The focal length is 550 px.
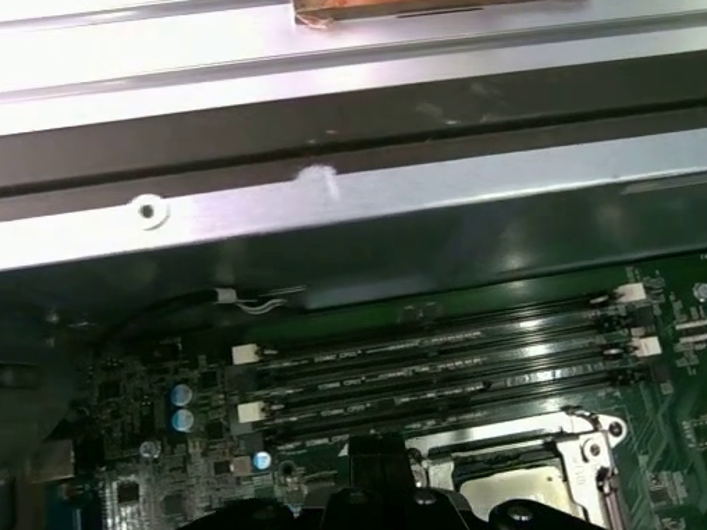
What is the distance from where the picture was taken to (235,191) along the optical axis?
0.074 meters

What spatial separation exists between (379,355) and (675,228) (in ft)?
0.370

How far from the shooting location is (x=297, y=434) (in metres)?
0.208

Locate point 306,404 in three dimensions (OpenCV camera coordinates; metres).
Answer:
(-0.018, 0.052, 0.210)

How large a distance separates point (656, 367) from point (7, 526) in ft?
0.733

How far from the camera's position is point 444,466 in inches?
8.05

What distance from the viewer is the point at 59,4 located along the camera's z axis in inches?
10.45

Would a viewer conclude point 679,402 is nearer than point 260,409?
No

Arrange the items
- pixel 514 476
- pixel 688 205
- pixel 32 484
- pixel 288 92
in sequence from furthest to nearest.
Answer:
pixel 288 92
pixel 514 476
pixel 32 484
pixel 688 205

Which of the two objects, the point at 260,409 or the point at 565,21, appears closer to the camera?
the point at 260,409

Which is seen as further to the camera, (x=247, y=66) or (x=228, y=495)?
(x=247, y=66)

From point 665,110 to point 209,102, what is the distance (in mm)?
219

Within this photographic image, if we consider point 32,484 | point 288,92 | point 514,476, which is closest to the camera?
point 32,484

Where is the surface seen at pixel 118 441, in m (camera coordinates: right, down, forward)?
(-0.087, 0.066, 0.206)

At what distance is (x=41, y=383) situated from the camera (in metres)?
0.147

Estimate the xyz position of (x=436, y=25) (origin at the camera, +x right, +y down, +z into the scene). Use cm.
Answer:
(4.2, -12.1, 27.4)

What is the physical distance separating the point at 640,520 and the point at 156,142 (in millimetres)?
222

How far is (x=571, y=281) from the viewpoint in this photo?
0.741 feet

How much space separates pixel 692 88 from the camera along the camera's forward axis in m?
0.079

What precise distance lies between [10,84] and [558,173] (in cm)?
27.1

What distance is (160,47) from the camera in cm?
26.3

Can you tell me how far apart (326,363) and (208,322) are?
4.7cm

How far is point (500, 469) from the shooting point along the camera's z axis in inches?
8.05
